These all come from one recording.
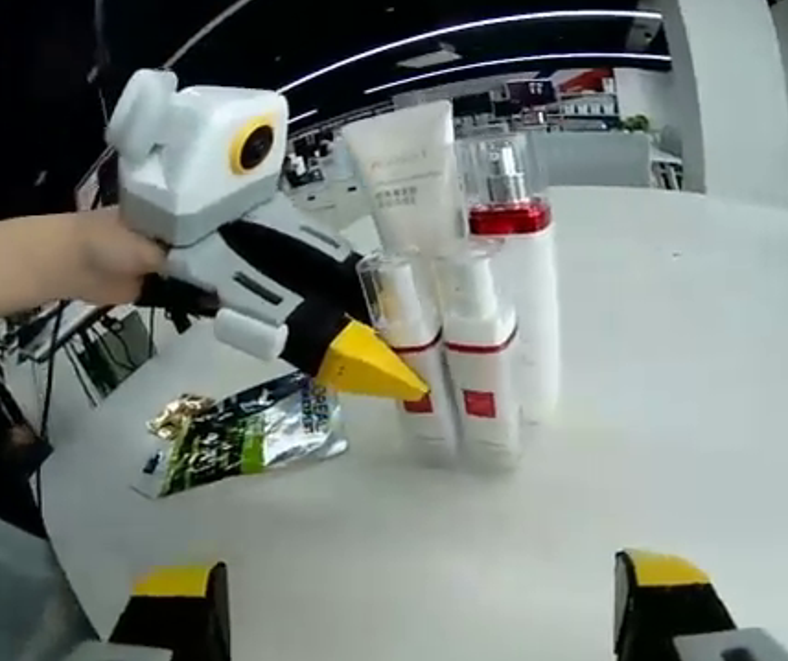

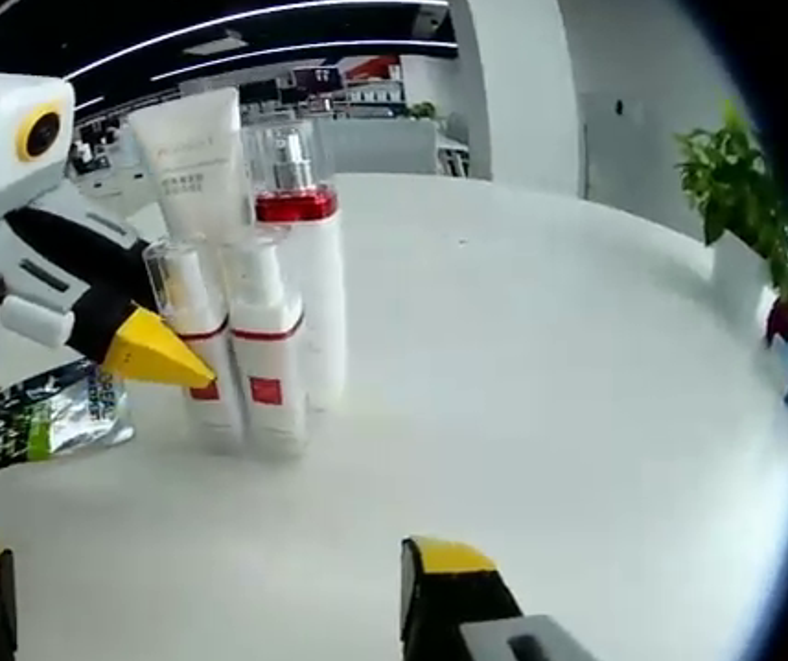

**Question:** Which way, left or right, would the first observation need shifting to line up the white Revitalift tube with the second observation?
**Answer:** Left

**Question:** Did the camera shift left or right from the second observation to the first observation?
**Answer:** Left

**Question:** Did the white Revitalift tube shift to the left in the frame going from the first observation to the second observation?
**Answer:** Yes

